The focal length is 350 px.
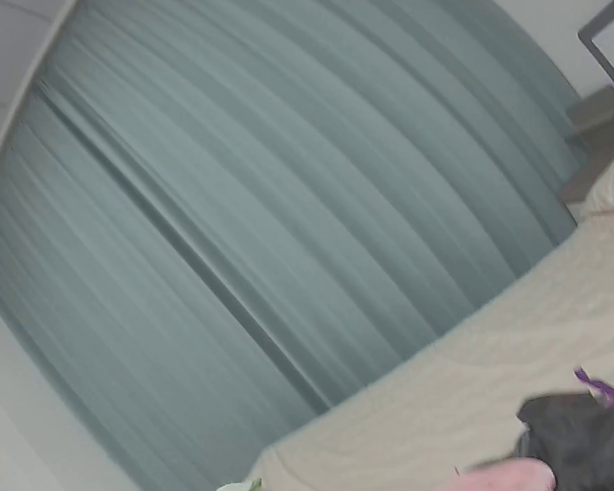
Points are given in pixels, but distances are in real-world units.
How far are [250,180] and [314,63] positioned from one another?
1.855 feet

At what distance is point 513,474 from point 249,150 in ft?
4.84

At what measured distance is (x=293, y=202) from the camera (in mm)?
1551

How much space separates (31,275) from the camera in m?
1.90

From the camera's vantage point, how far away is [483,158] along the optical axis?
1.41m

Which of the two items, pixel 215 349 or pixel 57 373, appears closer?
pixel 215 349

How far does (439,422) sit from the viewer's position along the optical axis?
73.4 centimetres

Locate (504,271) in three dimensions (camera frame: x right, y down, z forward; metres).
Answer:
(0.810, 0.071, 1.417)

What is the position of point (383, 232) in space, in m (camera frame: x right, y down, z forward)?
(0.314, -0.059, 1.495)

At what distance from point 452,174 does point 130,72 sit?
1568 millimetres

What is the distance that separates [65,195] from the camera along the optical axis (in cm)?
178.5

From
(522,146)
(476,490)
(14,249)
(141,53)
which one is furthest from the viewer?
(14,249)

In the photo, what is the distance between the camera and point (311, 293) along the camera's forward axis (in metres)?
1.56

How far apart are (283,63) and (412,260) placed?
0.98m

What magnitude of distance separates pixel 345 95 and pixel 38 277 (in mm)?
2069

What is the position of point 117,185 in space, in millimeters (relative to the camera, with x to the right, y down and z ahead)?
(-963, -355, 1712)

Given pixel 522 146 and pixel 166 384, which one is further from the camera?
pixel 166 384

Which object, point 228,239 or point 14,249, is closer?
point 228,239

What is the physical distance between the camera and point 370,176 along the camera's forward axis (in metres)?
1.49

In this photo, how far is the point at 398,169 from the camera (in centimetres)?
147.1

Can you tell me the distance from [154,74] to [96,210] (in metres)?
0.78

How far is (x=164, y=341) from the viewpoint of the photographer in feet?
5.69

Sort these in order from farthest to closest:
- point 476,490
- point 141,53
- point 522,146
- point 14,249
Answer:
point 14,249
point 141,53
point 522,146
point 476,490
